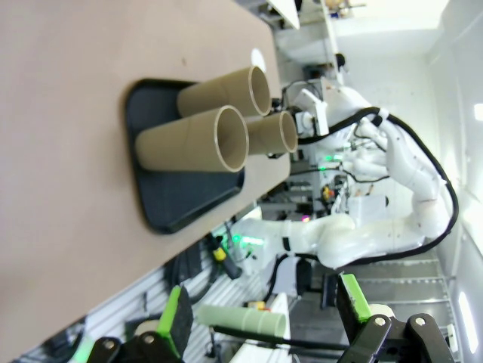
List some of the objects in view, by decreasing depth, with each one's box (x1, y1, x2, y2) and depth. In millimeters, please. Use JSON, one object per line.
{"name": "light green cylinder", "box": [195, 305, 286, 337], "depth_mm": 679}
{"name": "brown cardboard tube", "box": [248, 111, 298, 154], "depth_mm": 527}
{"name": "black plastic tray", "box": [125, 79, 245, 234], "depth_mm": 474}
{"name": "brown cardboard tube", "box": [177, 66, 272, 117], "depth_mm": 410}
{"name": "brown cardboard tube", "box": [135, 106, 248, 172], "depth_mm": 317}

